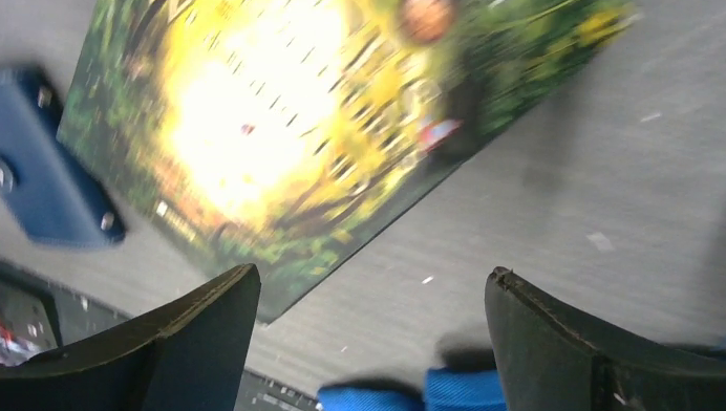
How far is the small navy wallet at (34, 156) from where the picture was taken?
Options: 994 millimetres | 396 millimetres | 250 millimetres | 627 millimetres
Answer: 250 millimetres
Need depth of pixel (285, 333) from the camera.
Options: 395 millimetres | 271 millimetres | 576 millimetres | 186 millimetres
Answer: 271 millimetres
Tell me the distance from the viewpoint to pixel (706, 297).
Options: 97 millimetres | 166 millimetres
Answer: 166 millimetres
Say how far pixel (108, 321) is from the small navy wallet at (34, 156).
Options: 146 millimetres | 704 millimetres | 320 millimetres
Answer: 146 millimetres
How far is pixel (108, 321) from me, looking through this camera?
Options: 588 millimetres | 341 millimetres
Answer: 341 millimetres
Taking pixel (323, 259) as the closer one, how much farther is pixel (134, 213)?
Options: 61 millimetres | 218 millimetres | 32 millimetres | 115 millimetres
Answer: 61 millimetres
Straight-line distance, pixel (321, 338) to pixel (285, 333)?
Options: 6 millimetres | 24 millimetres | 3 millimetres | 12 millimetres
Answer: 24 millimetres
